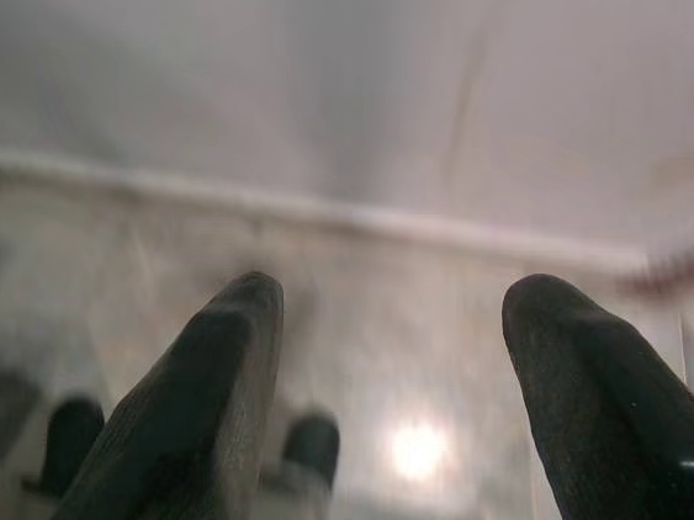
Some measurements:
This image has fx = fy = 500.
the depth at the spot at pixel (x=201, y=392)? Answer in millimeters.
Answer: 62
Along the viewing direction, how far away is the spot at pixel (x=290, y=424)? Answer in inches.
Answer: 25.3
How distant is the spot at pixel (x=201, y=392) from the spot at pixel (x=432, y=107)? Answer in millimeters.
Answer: 353
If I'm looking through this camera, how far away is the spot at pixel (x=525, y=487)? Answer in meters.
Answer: 0.622
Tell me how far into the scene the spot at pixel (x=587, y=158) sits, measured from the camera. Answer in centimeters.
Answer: 40.9
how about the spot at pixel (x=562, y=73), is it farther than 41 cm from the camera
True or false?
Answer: False.
